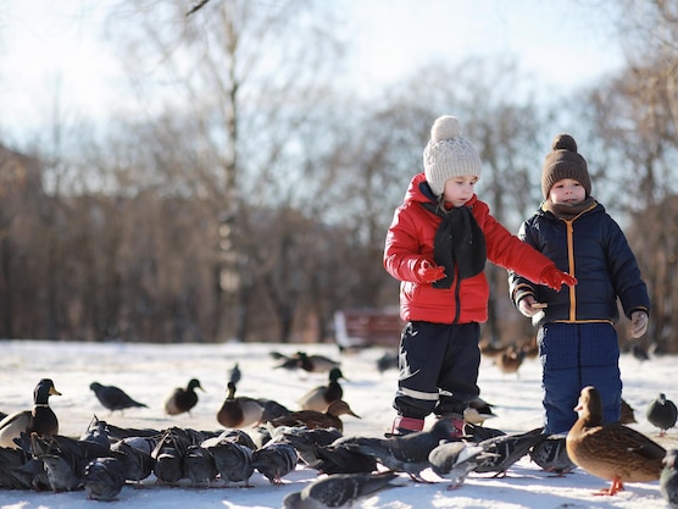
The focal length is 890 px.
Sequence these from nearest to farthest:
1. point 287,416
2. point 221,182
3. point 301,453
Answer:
point 301,453 < point 287,416 < point 221,182

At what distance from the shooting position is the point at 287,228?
32.5 metres

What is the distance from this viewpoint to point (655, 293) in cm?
2939

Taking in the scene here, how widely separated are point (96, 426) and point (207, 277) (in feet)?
98.2

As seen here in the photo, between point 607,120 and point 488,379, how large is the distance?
18.9m

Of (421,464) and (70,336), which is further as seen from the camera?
(70,336)

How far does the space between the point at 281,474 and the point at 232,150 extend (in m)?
22.4

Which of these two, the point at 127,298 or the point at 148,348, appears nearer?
the point at 148,348

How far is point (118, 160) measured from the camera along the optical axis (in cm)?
3431

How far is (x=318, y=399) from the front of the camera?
8773 mm

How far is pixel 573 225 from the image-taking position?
5.12 meters

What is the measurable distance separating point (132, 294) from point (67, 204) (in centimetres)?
441

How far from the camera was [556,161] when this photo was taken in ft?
17.4

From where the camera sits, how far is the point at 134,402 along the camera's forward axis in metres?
8.76

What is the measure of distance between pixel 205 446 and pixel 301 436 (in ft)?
1.83

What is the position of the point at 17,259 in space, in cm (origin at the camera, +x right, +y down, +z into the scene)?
(-1278, 19, 3531)

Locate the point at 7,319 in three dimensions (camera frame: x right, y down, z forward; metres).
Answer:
(-12.77, 2.49, 34.25)

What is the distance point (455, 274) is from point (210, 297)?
31101 mm

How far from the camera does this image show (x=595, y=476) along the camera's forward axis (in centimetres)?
433

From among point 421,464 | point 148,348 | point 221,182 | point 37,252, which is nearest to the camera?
point 421,464

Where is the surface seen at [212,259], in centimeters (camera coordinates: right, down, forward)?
(-440, 17, 3097)

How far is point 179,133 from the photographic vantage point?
27.3 metres
